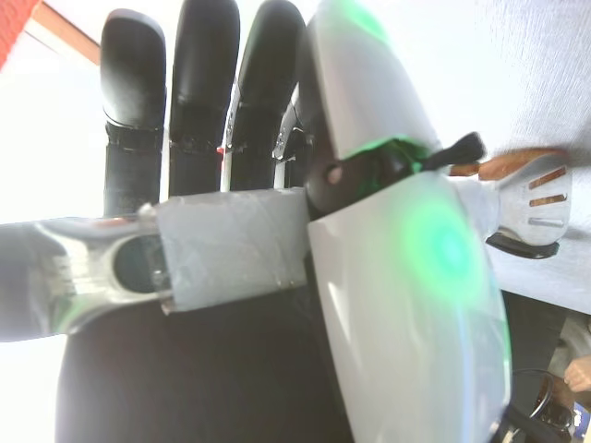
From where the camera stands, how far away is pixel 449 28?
0.11 meters

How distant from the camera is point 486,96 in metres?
0.14

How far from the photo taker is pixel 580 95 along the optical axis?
114 millimetres

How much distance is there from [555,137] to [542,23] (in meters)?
0.07

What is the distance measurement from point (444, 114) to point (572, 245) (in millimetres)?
218

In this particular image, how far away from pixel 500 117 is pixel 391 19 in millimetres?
77

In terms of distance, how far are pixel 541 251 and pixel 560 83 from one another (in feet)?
0.59

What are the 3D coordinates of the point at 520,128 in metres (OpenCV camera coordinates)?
(0.116, -0.057, 0.147)

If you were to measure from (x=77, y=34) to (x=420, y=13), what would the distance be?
0.24 metres

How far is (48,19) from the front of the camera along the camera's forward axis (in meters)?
0.19

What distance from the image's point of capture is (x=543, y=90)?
0.12m

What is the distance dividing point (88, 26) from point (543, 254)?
1.305 ft

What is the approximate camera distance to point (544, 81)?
115 millimetres

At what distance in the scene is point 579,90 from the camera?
0.11m

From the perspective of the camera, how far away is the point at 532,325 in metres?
0.93

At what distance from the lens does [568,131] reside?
5.32 inches

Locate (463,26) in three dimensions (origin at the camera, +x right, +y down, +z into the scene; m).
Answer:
(0.063, -0.081, 0.107)

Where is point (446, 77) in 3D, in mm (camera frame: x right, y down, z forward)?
(71, -76, 135)
